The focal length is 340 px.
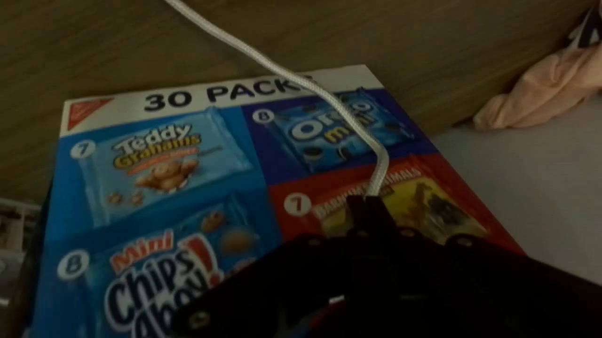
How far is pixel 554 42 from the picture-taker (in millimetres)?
353

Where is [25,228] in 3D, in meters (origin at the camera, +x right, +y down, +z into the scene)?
(-0.254, 0.053, 0.316)

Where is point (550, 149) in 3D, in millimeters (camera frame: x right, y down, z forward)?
(284, -24, 394)

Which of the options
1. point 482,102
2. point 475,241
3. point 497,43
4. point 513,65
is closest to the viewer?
point 475,241

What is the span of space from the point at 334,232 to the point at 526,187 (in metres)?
0.303

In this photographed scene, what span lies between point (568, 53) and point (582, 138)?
10.8 cm

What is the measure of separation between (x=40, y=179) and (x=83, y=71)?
0.125 metres

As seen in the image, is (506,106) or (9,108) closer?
(9,108)

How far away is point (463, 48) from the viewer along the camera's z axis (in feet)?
1.070

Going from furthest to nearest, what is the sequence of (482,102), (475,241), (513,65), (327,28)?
(482,102), (513,65), (327,28), (475,241)

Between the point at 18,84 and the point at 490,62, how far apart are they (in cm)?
40.3

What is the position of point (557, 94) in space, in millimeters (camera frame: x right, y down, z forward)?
(271, -82, 368)

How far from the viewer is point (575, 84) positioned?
353mm

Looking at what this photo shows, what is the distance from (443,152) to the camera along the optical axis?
419 mm

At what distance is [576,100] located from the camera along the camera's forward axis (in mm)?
375

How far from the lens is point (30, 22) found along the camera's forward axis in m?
0.209

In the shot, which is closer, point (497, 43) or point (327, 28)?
point (327, 28)

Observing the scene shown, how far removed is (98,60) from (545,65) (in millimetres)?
409

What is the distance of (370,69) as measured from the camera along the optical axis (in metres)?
0.312

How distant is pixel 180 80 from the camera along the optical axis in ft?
0.877

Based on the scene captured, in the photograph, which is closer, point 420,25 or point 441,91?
point 420,25

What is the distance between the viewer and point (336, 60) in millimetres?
293

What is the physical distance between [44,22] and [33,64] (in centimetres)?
3.3
